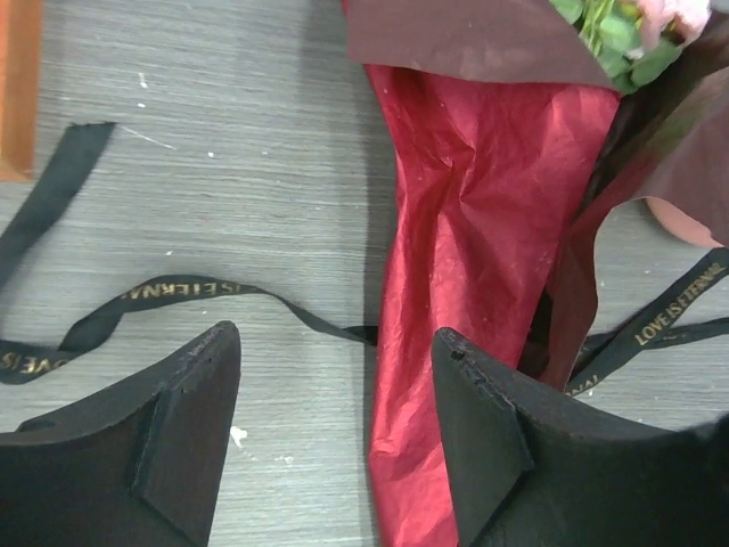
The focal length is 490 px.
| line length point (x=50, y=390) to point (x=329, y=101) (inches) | 10.5 |
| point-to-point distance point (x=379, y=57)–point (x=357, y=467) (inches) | 10.1 |
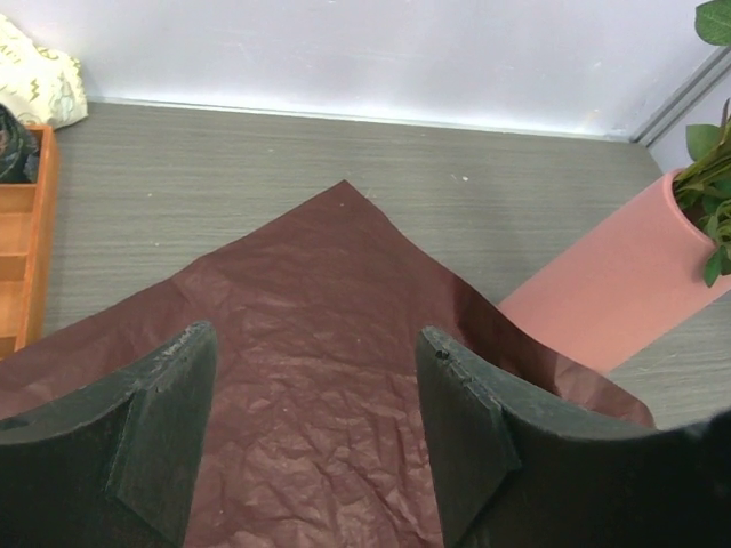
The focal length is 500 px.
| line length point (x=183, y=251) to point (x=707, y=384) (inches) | 26.2 |
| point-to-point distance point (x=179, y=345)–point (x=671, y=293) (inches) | 14.4 |
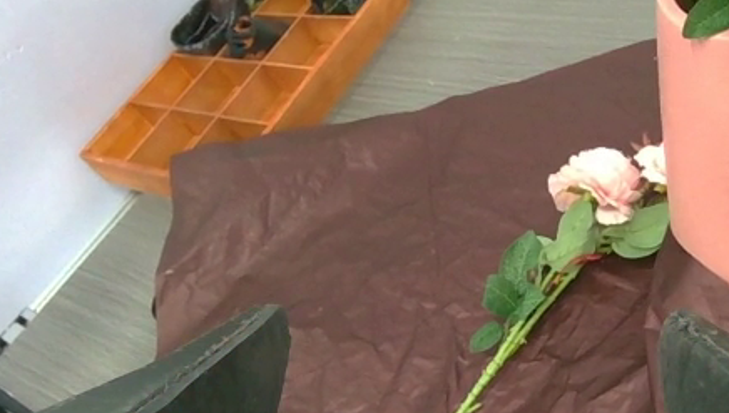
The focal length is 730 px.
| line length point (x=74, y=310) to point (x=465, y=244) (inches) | 17.0 |
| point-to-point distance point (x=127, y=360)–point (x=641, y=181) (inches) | 19.5 |
